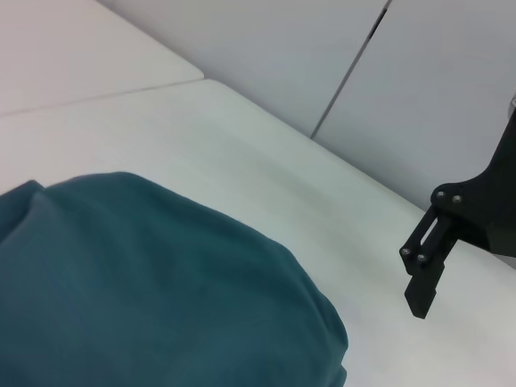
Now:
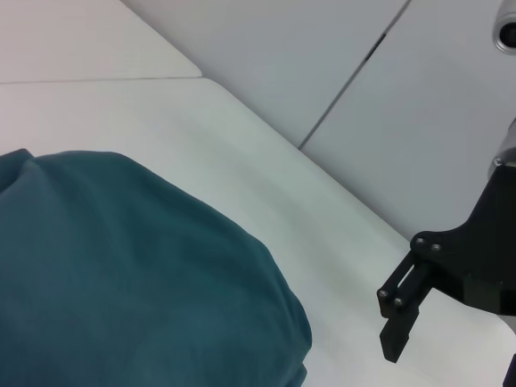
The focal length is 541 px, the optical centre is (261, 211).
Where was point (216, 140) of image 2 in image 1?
[225, 141]
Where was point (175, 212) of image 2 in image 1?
[191, 226]
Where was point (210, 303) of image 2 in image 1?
[238, 318]
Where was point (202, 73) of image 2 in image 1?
[204, 74]
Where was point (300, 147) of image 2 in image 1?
[312, 136]
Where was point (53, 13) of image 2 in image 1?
[48, 36]
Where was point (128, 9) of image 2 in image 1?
[122, 20]
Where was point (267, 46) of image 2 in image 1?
[266, 38]
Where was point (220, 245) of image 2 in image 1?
[241, 254]
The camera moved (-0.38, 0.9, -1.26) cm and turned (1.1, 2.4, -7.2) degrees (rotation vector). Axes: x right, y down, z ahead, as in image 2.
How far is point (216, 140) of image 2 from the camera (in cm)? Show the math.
Match in image 1: (225, 141)
Lens distortion: small
Corrected for the turn = (225, 141) rotated by (-1.1, -2.4, 7.2) degrees = (211, 146)
Disparity in y = 146 - 140 = 6 px, too small to triangulate
Estimated depth: about 65.9 cm
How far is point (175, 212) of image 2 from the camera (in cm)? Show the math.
Match in image 1: (191, 226)
Lens distortion: small
Corrected for the turn = (191, 226) rotated by (-1.1, -2.4, 7.2) degrees = (166, 226)
Disparity in y = 226 - 212 = 14 px
Pixels from centre = 226 - 211 = 15 px
Depth = (focal length * move down - pixels from centre * move ahead) / disparity = (541 * 0.9 - 15 * (-1.26)) / 14 = (486.9 - (-18.9)) / 14 = 505.8 / 14 = 36.1 cm
